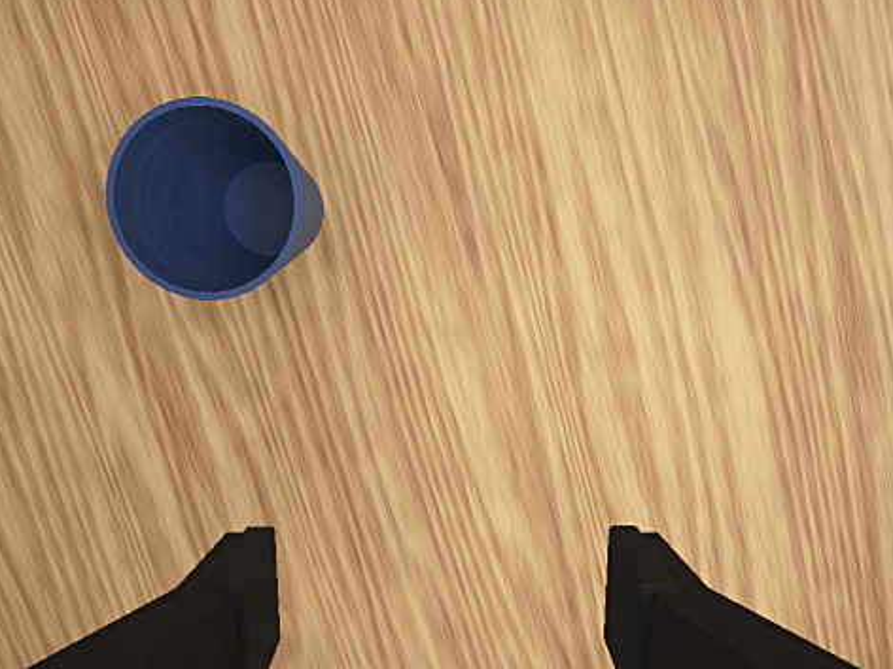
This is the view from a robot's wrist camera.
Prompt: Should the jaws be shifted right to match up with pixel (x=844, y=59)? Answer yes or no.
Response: Yes

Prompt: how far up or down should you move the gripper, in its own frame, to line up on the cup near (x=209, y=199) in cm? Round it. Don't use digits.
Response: Up eight centimetres

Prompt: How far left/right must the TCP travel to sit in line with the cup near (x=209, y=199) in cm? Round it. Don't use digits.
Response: Left eleven centimetres

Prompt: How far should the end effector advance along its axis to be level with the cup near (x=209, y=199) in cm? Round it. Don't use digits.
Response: Eighteen centimetres

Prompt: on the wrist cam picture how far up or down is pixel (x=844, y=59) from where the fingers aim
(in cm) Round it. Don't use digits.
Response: Up fifteen centimetres

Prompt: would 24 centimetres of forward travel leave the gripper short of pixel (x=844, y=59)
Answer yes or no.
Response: No

